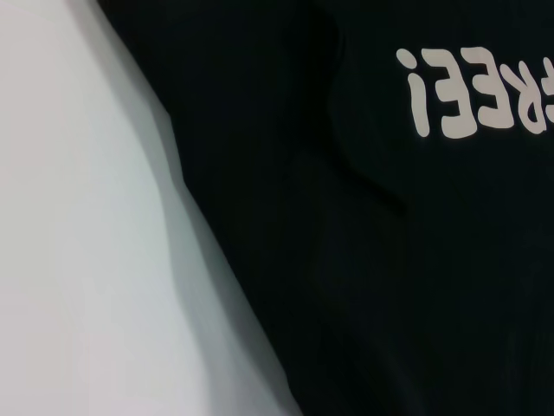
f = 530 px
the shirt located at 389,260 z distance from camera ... 23.6 centimetres
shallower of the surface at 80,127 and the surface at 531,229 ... the surface at 80,127
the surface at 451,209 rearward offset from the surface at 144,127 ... 6.8 centimetres
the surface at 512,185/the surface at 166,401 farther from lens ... the surface at 512,185
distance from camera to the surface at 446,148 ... 28.3 centimetres
